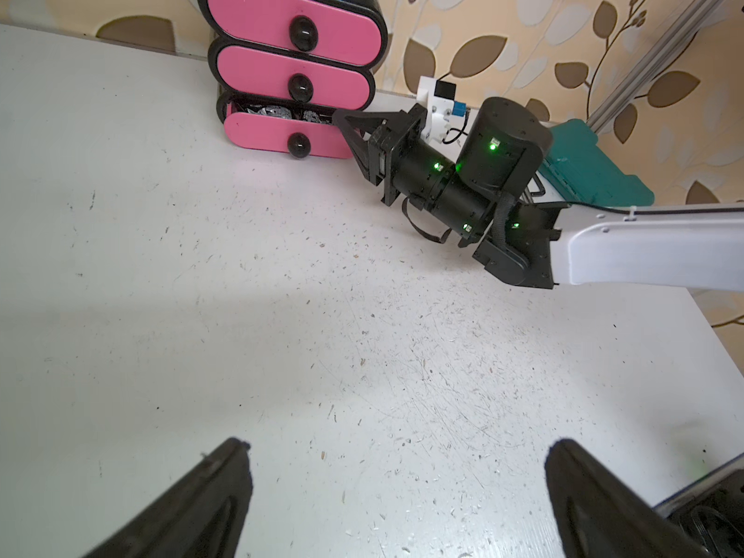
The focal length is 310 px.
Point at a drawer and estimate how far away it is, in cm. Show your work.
Position in the image: (335, 29)
Edges: (224, 33), (387, 33)
Apparent size = 387 - 224 = 163 px
True size ~ 17.6 cm
Distance from the camera = focal length * true size / apparent size = 310 * 17.6 / 163 = 33.5 cm
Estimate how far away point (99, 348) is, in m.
0.28
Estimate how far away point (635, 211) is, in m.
0.27
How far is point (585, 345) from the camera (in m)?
0.48
